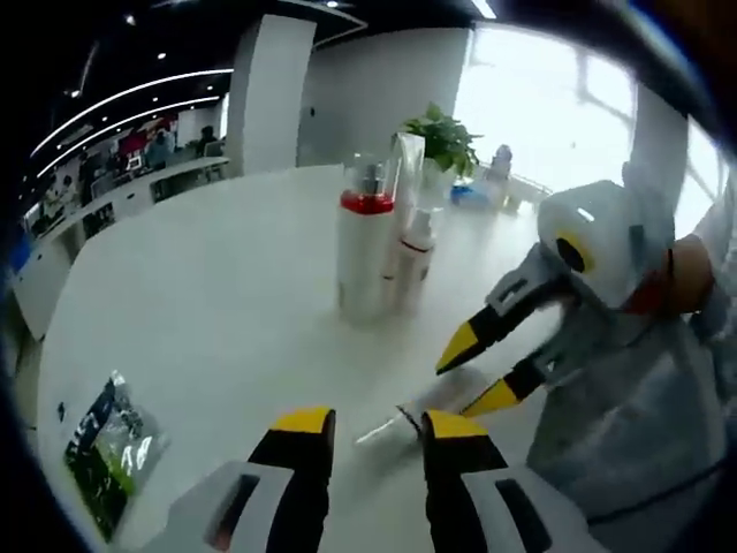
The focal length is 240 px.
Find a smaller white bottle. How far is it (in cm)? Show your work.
Pixel: (416, 248)
Opposite edges: (397, 257), (429, 265)
Apparent size = √((429 - 397)² + (265 - 257)²) = 33 px
Actual size ≈ 3.3 cm
Distance = focal length × actual size / apparent size = 240 × 3.3 / 33 = 24.0 cm
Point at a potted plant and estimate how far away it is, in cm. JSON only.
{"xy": [451, 158], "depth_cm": 82.1}
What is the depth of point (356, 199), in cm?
18.3
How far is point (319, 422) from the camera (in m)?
0.089
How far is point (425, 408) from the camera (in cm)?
18.9
